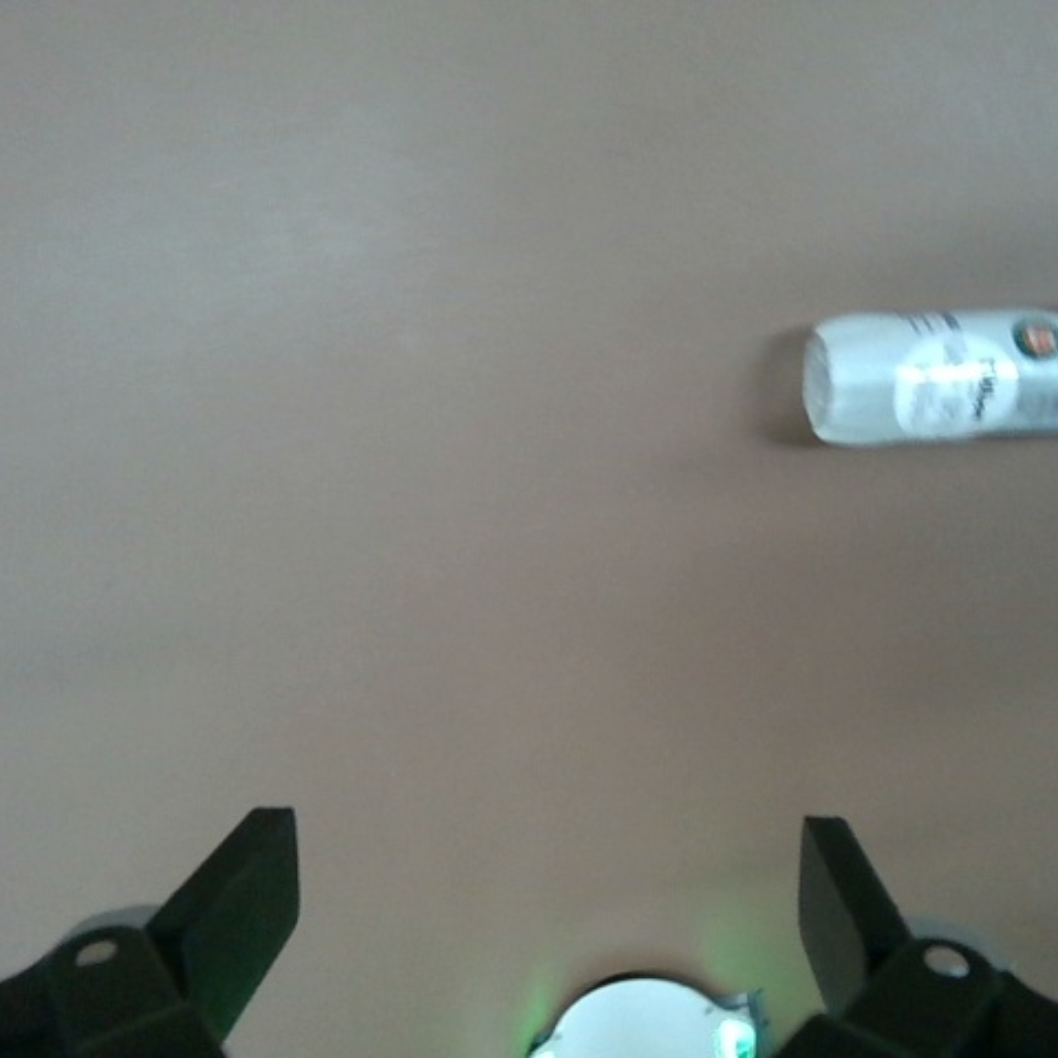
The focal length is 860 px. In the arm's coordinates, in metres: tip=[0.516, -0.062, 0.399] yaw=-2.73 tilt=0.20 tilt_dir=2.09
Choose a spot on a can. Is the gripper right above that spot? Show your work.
Can: pixel (889, 375)
Going straight down, the gripper lands at: (573, 455)
Gap right in the image ≈ 0.178 m
Gap up in the image ≈ 0.055 m
Image right, in the arm's axes = (cos(yaw), sin(yaw)) = (cos(-2.73), sin(-2.73)) = (-0.916, -0.400)
Image up, in the arm's axes = (-sin(yaw), cos(yaw)) = (0.400, -0.916)
Move = gap right · image right + gap up · image up = 0.178 · (-0.916, -0.400) + 0.055 · (0.400, -0.916) = (-0.141, -0.122) m
Target = tip + move = (0.516, -0.062) + (-0.141, -0.122) = (0.375, -0.184) m
Length of the move = √((-0.141)² + (-0.122)²) = 0.186 m
Lined up (within 0.02 m)? 0.186 ≥ 0.02, so no
